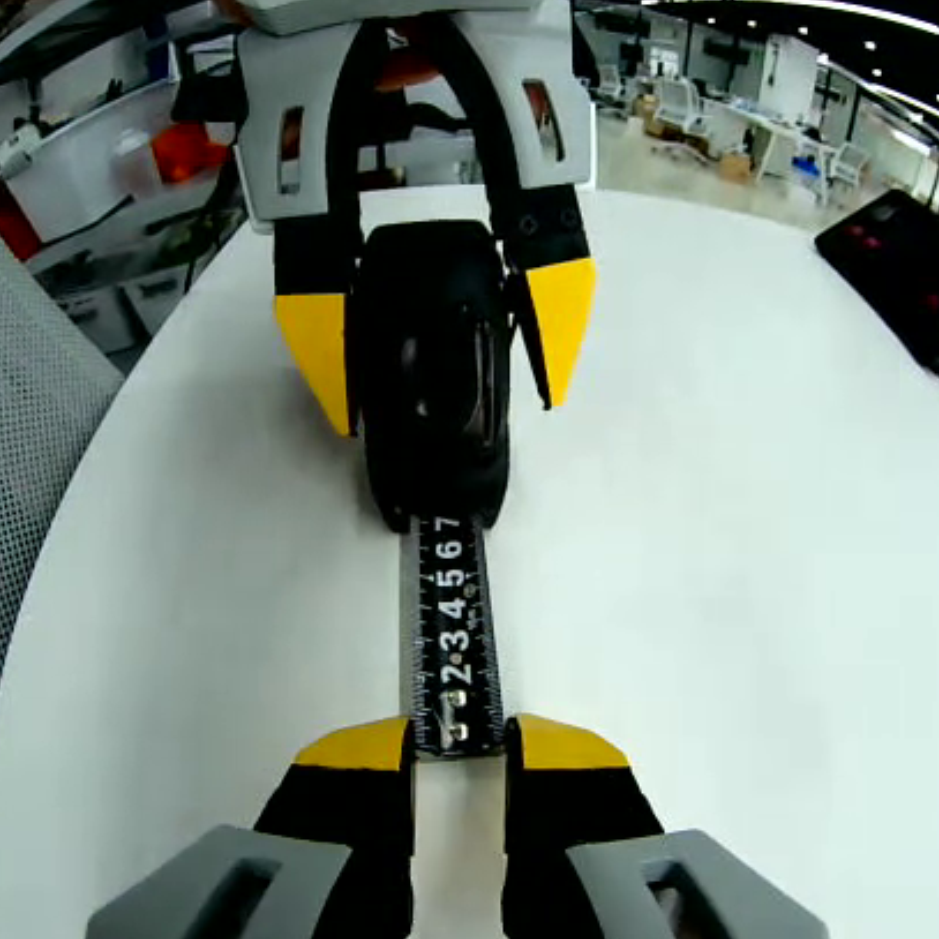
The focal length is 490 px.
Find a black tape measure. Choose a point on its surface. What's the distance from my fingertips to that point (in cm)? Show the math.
Where the fingertips would meet: at (476, 699), depth ≈ 12.5 cm
Black tape measure: at (453, 651), depth ≈ 13.0 cm
Ahead = object depth − fingertip depth = 13.0 − 12.5 = 0.5 cm
Right of the fingertips ≈ -0.6 cm
Down from the fingertips ≈ -1.3 cm
Straight-line distance = √(ahead² + right² + down²) = √(0.5² + (-0.6)² + (-1.3)²) = 1.5 cm
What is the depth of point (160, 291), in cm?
119.0
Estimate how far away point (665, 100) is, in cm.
318.6
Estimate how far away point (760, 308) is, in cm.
27.0
